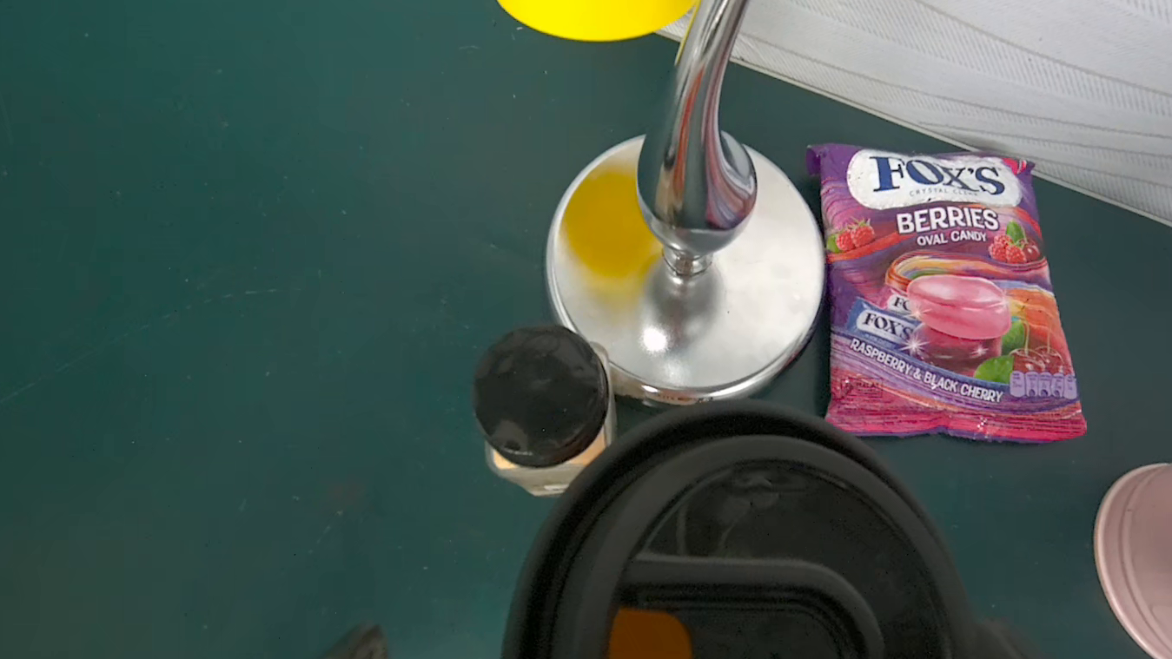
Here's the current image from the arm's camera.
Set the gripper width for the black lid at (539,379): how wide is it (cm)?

~4.3 cm

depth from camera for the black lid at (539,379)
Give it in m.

~0.191 m

